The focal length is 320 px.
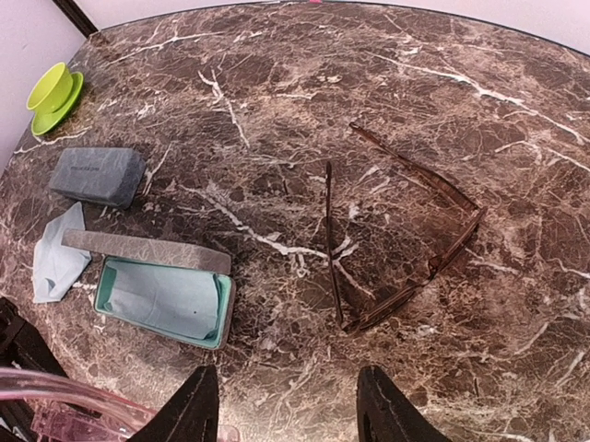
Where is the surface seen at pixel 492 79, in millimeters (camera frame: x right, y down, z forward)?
(239, -165, 287)

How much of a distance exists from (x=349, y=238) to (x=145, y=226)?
22.0 cm

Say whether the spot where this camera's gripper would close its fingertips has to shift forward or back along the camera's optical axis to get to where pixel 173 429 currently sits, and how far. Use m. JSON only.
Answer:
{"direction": "back", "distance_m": 0.034}

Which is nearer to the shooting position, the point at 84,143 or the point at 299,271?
the point at 299,271

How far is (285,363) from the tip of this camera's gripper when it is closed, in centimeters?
16.5

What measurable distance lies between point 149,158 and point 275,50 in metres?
0.215

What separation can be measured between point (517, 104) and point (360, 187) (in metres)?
0.214

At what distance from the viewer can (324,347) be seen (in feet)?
0.795

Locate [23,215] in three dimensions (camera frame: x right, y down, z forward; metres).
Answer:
(-0.447, -0.010, 0.409)

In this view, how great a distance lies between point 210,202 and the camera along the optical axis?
31.6cm

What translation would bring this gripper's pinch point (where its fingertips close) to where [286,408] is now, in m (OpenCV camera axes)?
(0.000, 0.103, 0.138)

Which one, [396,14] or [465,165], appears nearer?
[465,165]

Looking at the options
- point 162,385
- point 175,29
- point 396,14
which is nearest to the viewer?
point 162,385

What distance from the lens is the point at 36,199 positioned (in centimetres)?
41.1

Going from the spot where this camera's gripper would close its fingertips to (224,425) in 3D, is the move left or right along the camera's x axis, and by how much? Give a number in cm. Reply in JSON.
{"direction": "left", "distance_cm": 5.5}

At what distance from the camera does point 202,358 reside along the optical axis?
0.861 feet

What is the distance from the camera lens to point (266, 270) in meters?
0.277

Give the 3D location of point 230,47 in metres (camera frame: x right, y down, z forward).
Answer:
(-0.081, -0.251, 0.403)

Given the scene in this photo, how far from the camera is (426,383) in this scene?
0.212 m

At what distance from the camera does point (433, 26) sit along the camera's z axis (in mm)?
334

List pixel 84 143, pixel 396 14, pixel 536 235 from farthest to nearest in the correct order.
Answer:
1. pixel 84 143
2. pixel 396 14
3. pixel 536 235

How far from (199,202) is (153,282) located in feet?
0.311

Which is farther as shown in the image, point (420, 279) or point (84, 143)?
point (84, 143)

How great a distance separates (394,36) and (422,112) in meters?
0.133

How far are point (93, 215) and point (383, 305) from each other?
1.163 ft

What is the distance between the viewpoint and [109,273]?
30.6 centimetres

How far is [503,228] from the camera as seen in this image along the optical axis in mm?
236
